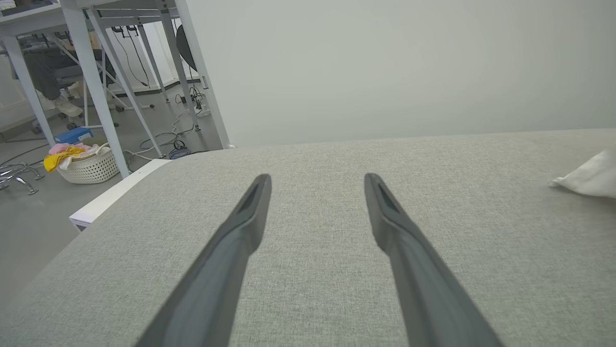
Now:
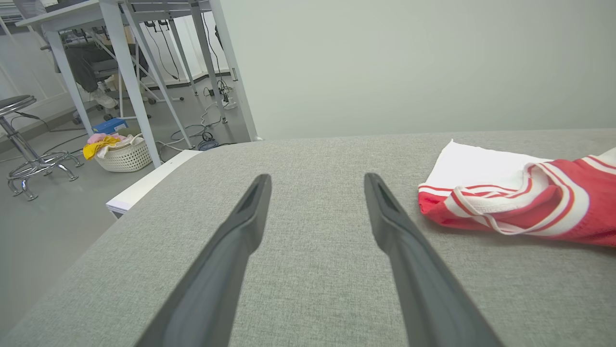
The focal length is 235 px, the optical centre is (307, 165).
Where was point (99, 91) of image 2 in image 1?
[62, 98]
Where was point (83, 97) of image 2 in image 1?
[44, 105]
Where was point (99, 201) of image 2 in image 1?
[61, 215]
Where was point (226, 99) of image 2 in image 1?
[199, 106]
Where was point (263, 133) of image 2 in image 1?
[235, 140]
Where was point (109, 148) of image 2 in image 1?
[73, 159]
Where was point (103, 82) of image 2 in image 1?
[66, 89]
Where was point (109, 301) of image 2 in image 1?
[71, 313]
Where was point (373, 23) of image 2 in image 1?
[338, 36]
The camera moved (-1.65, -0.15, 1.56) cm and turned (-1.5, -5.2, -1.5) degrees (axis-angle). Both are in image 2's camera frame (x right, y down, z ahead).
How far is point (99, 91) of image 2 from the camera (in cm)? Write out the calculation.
In image 1: (62, 98)
Lens distortion: too large to triangulate
Depth by eye: about 197.2 cm
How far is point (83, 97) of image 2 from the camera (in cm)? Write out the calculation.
In image 1: (44, 105)
Lens distortion: too large to triangulate
Depth by eye: about 215.3 cm
